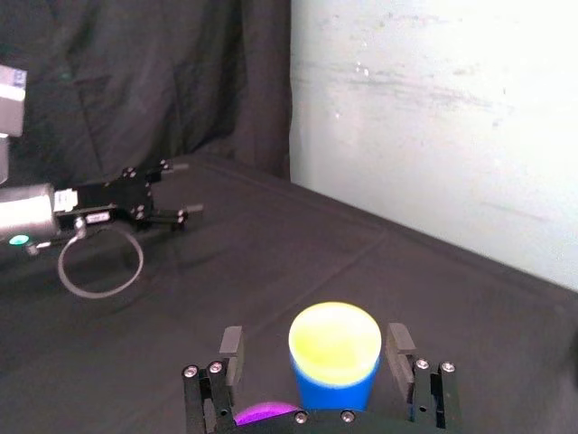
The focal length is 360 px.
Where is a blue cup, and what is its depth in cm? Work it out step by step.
Position in the image: (334, 336)
Opposite edges: (290, 355), (378, 356)
Size in pixels = sqrt((378 - 290)**2 + (356 - 355)**2) = 88 px
True size ~ 5.8 cm
Distance = focal length * true size / size in pixels = 360 * 5.8 / 88 = 23.7 cm
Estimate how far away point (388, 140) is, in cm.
83.3
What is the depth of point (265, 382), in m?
0.325
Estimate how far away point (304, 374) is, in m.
0.234
